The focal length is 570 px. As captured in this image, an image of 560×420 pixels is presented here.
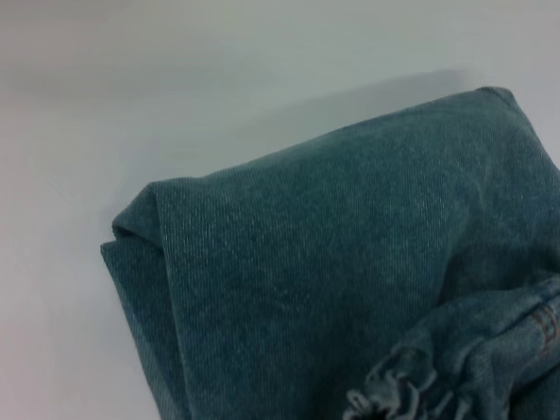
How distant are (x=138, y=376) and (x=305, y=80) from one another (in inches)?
5.95

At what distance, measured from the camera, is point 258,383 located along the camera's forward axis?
0.610ft

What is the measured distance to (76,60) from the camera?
232 millimetres

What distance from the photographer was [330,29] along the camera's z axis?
287mm

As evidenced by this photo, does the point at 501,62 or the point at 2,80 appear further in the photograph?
the point at 501,62

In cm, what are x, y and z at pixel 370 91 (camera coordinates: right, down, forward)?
(4.4, -5.8, 28.0)

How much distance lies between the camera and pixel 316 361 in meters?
0.196

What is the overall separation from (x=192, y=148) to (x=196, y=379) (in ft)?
0.322

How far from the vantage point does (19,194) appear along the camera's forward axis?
0.685ft

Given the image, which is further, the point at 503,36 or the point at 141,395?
the point at 503,36

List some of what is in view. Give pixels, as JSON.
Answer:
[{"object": "puckered waist", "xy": [423, 387]}, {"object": "folded shorts", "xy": [338, 236]}]

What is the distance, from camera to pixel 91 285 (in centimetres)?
20.9

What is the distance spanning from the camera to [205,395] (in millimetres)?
182

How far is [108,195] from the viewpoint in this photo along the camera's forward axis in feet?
0.725

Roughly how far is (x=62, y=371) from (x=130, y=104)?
10.6 centimetres

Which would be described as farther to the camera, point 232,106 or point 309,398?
point 232,106

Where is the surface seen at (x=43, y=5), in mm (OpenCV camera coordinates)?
(-95, -83, 234)
